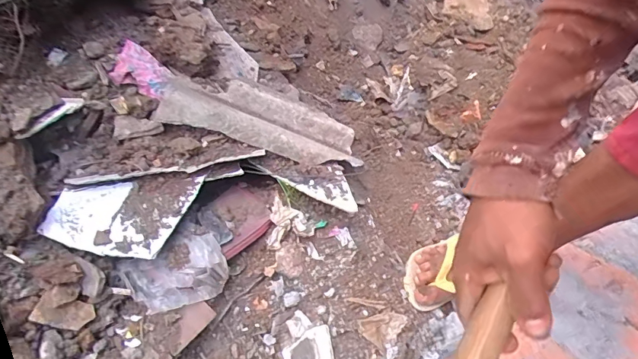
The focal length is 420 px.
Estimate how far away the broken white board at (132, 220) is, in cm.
56.5
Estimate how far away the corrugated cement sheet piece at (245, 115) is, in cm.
67.1
